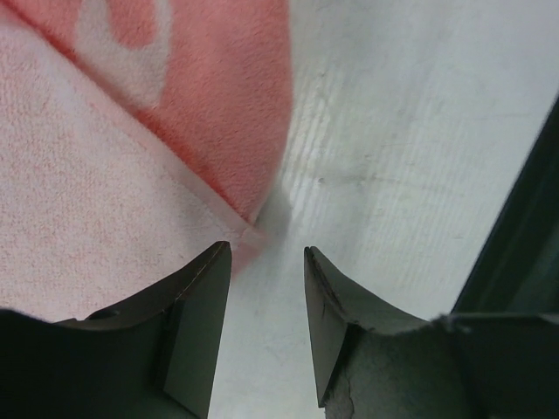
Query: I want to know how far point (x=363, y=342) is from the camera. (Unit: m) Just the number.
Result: 0.05
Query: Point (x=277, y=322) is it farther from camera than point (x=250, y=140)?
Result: Yes
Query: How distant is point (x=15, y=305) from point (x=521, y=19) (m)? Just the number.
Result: 0.28
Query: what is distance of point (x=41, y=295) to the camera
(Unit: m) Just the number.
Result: 0.17
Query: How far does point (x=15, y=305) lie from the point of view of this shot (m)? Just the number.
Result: 0.17
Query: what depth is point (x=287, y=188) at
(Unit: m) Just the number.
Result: 0.17
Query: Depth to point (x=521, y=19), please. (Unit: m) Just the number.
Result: 0.16
